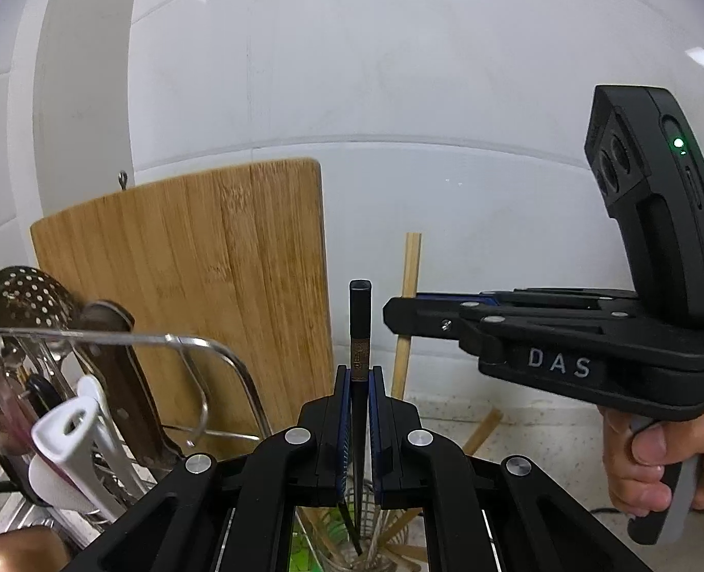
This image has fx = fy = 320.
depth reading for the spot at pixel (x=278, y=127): 365 millimeters
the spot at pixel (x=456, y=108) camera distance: 309 millimeters
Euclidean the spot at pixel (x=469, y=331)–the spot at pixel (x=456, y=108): 306 millimeters
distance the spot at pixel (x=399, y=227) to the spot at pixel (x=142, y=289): 300 millimeters
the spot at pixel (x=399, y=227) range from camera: 389 millimeters
